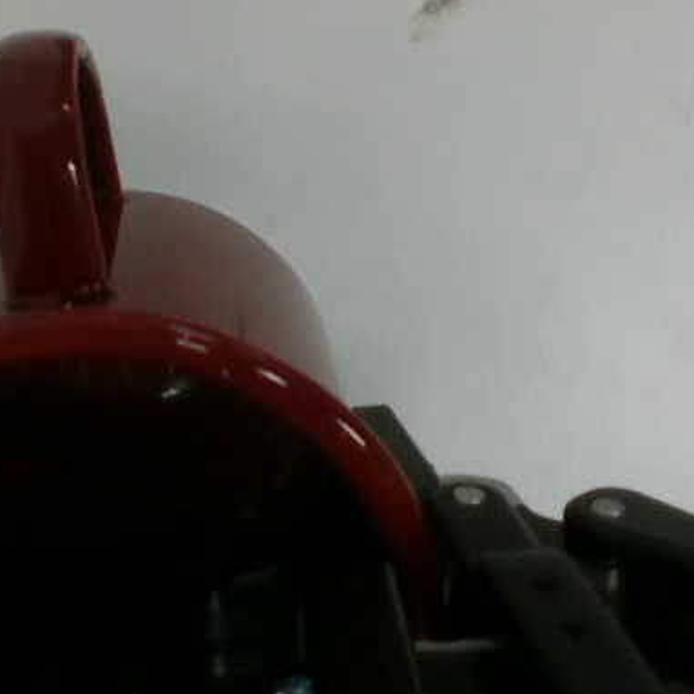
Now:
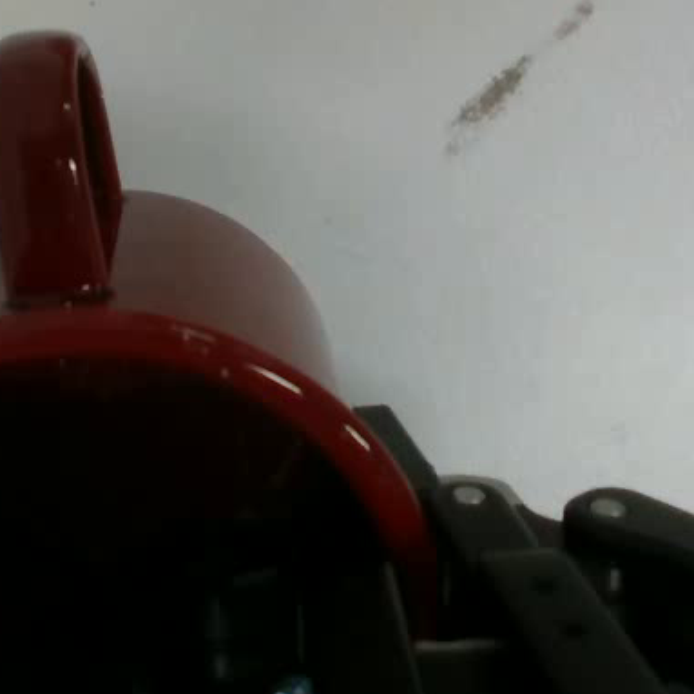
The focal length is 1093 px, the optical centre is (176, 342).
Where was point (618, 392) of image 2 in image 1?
[552, 251]
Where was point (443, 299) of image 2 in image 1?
[403, 169]
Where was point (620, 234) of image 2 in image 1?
[558, 114]
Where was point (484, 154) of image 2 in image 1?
[443, 43]
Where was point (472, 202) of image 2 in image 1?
[431, 84]
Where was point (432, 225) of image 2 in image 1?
[396, 104]
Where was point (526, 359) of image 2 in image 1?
[473, 222]
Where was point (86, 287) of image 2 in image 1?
moved
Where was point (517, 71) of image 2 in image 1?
out of view
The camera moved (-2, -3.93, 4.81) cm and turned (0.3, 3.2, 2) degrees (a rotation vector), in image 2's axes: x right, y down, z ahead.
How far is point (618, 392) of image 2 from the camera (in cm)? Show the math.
Match in image 1: (552, 251)
Lens distortion: small
Corrected for the turn = (552, 251) rotated by (-0.3, -3.2, -2) degrees = (482, 247)
Shift in y = 247 - 392 = -145 px
Pixels from centre = 247 - 342 = -95 px
Depth = (focal length · move down - pixels from centre · move ahead) / shift = (1093 · (-3.93) - (-95) · 4.81) / (-145) = (-4295.49 - (-456.95)) / (-145) = -3838.54 / (-145) = 26.5 cm
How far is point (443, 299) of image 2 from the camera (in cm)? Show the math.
Match in image 1: (403, 169)
Lens distortion: small
Corrected for the turn = (403, 169) rotated by (-0.3, -3.2, -2) degrees = (334, 170)
Shift in y = 170 - 299 = -129 px
Pixels from centre = 170 - 342 = -172 px
Depth = (focal length · move down - pixels from centre · move ahead) / shift = (1093 · (-3.93) - (-172) · 4.81) / (-129) = (-4295.49 - (-827.32)) / (-129) = -3468.17 / (-129) = 26.9 cm
